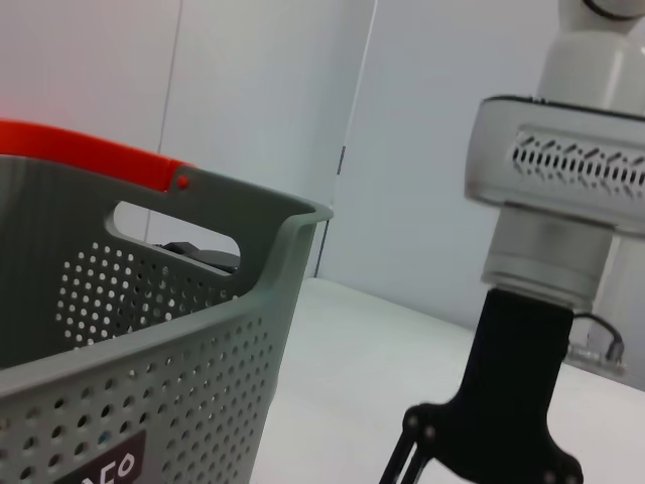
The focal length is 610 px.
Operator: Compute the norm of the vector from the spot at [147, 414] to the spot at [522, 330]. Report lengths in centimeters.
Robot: 15.4 cm
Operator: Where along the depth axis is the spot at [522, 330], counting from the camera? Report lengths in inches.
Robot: 10.1 in
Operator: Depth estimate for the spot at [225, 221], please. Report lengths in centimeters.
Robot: 39.3 cm
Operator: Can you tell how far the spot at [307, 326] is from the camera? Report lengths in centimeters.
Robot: 72.2 cm
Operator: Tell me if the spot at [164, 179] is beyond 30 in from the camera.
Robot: nope
